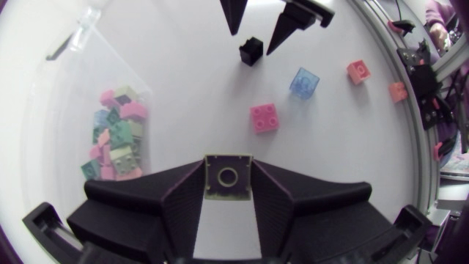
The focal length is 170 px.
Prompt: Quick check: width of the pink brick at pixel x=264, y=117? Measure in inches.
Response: The physical width of the pink brick at pixel x=264, y=117 comes out to 1.3in.

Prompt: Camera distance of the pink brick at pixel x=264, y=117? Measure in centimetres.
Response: The camera is separated from the pink brick at pixel x=264, y=117 by 19.8cm.

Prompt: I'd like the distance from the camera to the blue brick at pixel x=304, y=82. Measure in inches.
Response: The blue brick at pixel x=304, y=82 has a depth from the camera of 7.8in.

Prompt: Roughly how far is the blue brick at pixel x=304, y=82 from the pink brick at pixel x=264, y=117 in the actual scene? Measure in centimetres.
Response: The vector from the blue brick at pixel x=304, y=82 to the pink brick at pixel x=264, y=117 has a length of 7.3cm.

